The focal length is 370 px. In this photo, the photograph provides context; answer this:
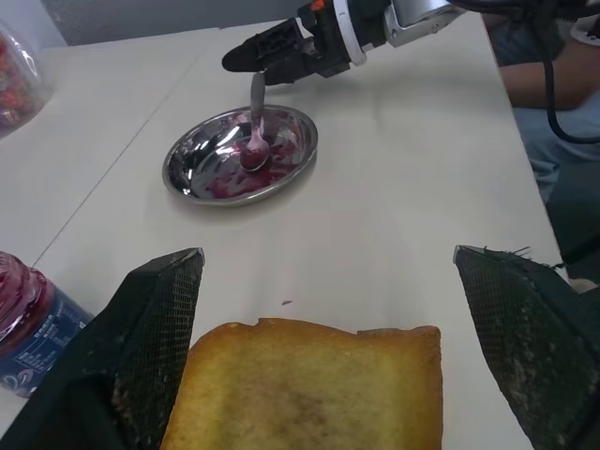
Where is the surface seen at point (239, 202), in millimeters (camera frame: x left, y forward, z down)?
(48, 293, -19)

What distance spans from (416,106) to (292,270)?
215 millimetres

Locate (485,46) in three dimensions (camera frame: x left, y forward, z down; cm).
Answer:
(-20.8, 41.5, -20.2)

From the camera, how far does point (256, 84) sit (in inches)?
13.94

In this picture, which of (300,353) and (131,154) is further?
(131,154)

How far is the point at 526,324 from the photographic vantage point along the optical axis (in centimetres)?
7.0

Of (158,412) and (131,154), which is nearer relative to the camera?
(158,412)

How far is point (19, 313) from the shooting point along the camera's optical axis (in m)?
0.183

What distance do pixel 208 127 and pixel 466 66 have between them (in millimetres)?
279

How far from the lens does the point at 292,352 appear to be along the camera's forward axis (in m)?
0.197

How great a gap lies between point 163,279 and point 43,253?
31.8 centimetres

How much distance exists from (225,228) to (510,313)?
246 mm

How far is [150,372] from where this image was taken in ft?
0.216

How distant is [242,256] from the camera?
275 millimetres

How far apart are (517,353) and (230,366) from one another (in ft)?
0.516

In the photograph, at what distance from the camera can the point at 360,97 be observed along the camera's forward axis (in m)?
0.391

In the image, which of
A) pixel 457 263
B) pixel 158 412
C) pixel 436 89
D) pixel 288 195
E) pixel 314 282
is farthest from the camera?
pixel 436 89

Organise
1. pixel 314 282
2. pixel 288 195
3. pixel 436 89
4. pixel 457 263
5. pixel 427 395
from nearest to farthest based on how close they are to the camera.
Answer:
pixel 457 263 → pixel 427 395 → pixel 314 282 → pixel 288 195 → pixel 436 89

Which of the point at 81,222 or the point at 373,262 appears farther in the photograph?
the point at 81,222

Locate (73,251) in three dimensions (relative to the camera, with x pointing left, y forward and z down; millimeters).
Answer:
(194, 316, 22)

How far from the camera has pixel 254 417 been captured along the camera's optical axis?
17.8 cm

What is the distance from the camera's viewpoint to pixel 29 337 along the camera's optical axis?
7.37 inches

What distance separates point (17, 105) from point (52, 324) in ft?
1.502
